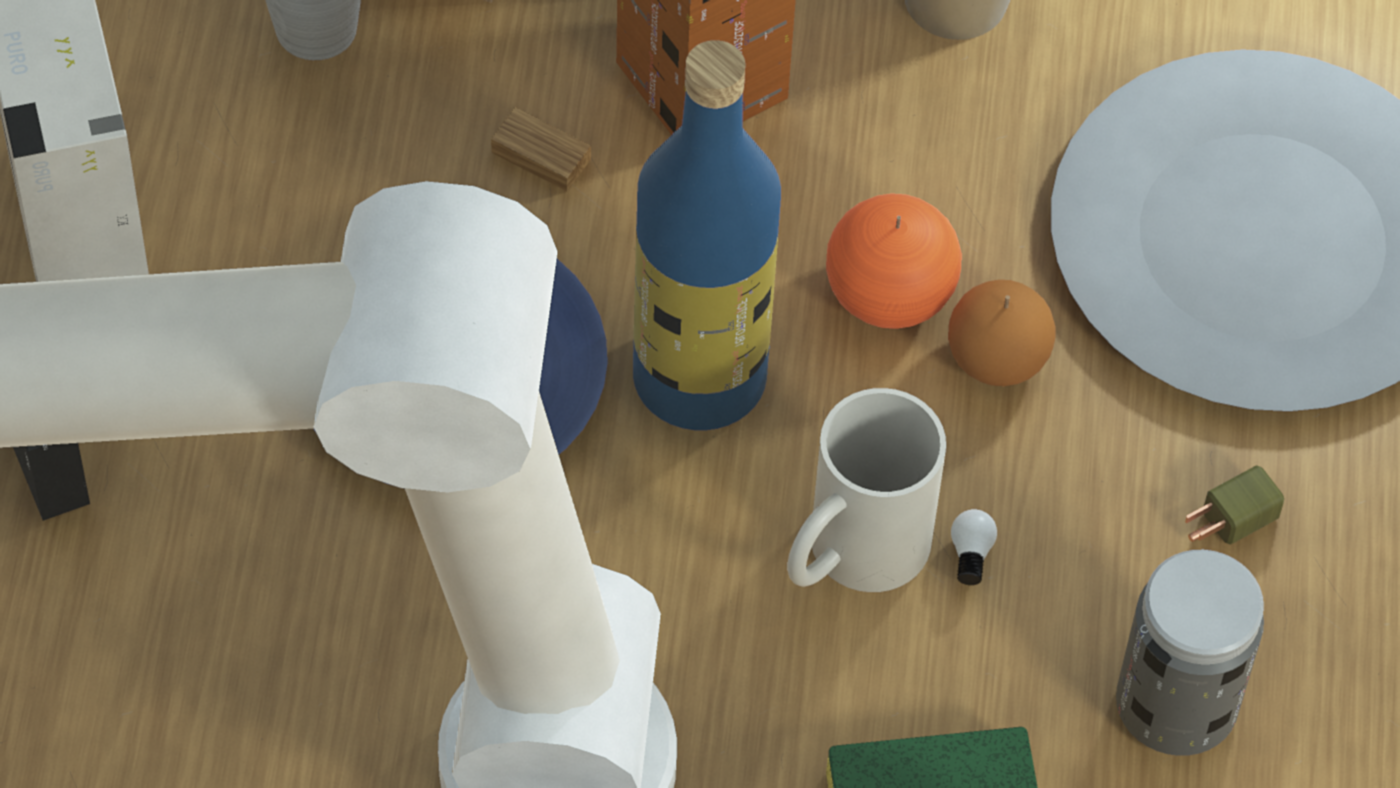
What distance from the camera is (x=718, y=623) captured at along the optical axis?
2333mm

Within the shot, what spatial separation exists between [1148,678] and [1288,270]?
0.325 m

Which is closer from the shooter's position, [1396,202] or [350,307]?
[350,307]

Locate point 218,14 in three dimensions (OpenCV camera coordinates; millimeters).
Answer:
(-285, -225, 2532)

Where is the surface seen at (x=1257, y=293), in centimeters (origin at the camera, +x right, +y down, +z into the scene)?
(31.9, -5.7, 244.6)

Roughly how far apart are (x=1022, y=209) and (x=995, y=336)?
0.131 metres

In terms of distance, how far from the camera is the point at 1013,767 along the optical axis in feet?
7.417

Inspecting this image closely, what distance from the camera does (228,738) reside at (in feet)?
7.512

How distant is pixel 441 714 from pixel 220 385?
44.8 centimetres

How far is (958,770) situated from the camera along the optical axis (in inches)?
88.93

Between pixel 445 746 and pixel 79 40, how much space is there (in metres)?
0.416

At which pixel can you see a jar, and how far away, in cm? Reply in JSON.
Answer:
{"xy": [1190, 652], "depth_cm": 219.8}

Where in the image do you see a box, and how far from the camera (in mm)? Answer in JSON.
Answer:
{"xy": [67, 142], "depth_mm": 2200}

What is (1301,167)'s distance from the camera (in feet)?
8.174

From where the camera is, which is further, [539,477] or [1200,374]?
[1200,374]

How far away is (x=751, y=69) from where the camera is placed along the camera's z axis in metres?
2.460

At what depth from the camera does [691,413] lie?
7.807 ft

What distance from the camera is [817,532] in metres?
2.265

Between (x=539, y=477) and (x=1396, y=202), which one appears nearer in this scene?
(x=539, y=477)
